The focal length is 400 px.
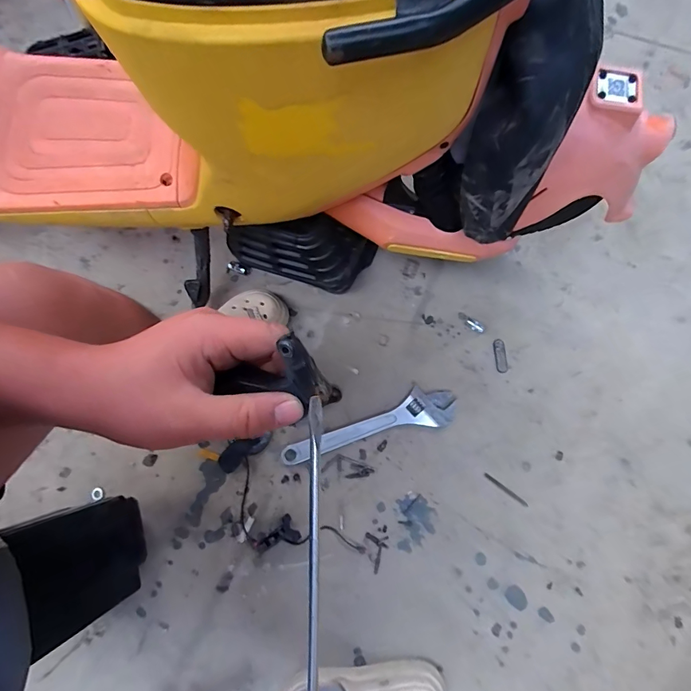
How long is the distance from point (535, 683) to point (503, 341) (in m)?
0.61

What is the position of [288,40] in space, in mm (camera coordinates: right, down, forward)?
(-41, -217, 285)

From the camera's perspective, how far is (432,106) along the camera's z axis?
353 millimetres

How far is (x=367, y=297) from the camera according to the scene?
853 mm

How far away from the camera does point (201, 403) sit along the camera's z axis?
0.684 ft

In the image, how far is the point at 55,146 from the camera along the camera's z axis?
2.046 feet

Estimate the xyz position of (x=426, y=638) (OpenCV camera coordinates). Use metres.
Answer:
(0.145, 0.523, 0.712)

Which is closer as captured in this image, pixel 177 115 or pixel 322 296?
pixel 177 115

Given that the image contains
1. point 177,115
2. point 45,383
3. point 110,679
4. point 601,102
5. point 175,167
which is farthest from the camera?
point 110,679

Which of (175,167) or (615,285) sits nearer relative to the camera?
(175,167)

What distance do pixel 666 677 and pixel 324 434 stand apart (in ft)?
2.38

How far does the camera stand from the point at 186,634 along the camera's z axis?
711mm

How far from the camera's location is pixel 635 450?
30.81 inches

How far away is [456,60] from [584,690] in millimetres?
956

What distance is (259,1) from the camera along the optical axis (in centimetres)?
27.4

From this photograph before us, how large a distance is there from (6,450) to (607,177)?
736mm

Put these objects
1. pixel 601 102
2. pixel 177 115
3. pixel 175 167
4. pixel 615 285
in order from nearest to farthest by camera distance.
pixel 177 115 < pixel 601 102 < pixel 175 167 < pixel 615 285

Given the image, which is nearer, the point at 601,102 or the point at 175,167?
the point at 601,102

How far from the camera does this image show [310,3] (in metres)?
0.27

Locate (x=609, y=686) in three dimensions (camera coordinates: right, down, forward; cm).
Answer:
(45.5, 58.9, 69.0)

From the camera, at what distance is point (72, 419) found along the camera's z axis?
22.3cm

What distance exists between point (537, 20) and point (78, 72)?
673 mm

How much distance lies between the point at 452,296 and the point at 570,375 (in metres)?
0.29
